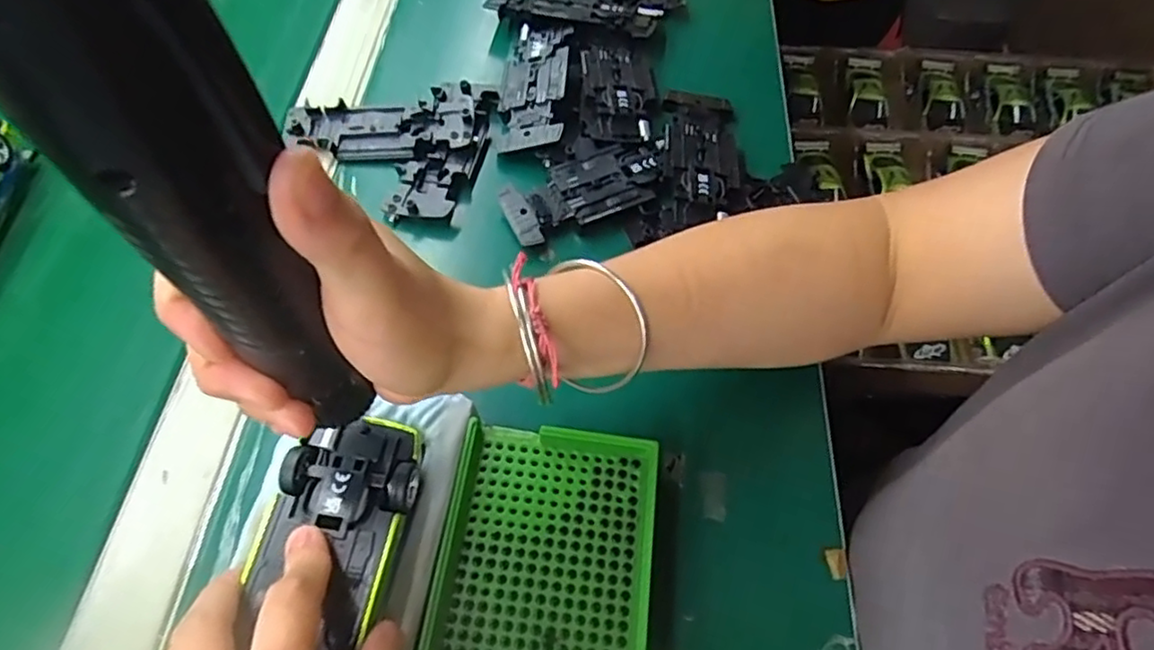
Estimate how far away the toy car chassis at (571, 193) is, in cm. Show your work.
Opposite edges: (505, 219), (665, 155)
Actual size ~ 10.8 cm
Size in the image = sqrt((665 - 505)**2 + (219 - 155)**2) = 172 px
Focal length ~ 660 px
Depth = focal length * actual size / size in the image = 660 * 10.8 / 172 = 41.4 cm
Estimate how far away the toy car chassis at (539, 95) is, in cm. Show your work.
Opposite edges: (524, 23), (513, 152)
Actual size ~ 8.9 cm
Size in the image = sqrt((524 - 513)**2 + (152 - 23)**2) = 129 px
Depth = focal length * actual size / size in the image = 660 * 8.9 / 129 = 45.5 cm
